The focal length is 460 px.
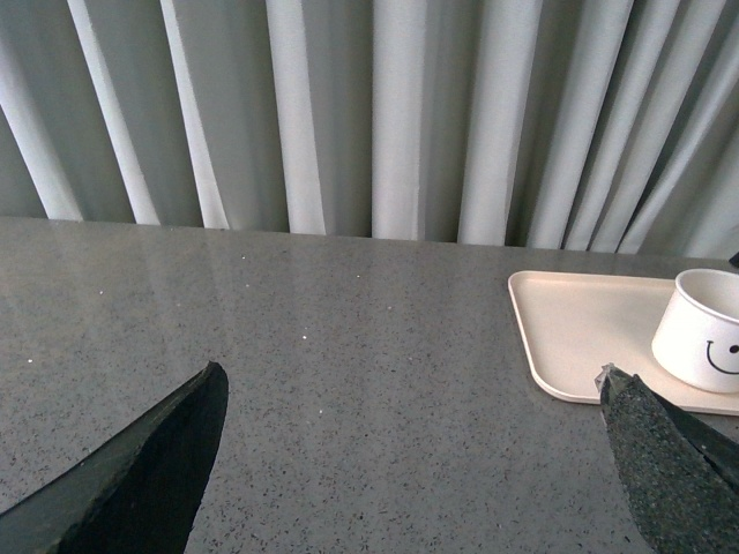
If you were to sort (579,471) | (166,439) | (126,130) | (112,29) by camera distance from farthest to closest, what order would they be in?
(126,130) → (112,29) → (579,471) → (166,439)

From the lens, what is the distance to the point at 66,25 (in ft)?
1.970

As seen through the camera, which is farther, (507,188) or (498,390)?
(507,188)

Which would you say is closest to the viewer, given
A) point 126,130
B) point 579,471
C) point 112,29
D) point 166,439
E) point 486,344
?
point 166,439

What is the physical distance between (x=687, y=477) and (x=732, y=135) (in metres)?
0.681

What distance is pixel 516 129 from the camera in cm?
57.7

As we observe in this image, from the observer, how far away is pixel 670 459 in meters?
0.078

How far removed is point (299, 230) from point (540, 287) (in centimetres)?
36.1

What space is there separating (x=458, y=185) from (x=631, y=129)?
223 millimetres

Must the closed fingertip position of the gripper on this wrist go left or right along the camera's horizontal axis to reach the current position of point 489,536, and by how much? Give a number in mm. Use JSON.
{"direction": "right", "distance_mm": 72}

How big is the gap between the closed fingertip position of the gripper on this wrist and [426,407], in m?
0.317

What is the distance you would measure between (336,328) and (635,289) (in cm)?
38.2

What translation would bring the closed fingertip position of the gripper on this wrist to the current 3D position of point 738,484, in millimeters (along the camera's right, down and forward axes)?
(45, 8, -35)

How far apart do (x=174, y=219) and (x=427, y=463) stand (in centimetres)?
57.8

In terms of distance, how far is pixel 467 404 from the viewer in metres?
0.408

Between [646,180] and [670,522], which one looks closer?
[670,522]

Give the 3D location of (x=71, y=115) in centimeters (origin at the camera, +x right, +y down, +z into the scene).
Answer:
(-44.0, -24.9, 67.5)

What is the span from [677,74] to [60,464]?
2.355 feet

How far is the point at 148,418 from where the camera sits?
7.9 centimetres

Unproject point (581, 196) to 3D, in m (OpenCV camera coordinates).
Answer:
(0.295, -0.121, 0.636)

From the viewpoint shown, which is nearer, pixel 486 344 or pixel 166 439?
pixel 166 439

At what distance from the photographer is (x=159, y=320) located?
51.5 centimetres

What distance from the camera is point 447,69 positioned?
572 millimetres

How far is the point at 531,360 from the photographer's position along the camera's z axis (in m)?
0.449

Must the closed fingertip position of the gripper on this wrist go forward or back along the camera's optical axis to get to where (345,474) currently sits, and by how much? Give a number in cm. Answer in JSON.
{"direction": "forward", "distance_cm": 24.4}

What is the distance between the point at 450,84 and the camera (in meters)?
0.584

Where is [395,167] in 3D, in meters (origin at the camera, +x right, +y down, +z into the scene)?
(0.036, -0.158, 0.626)
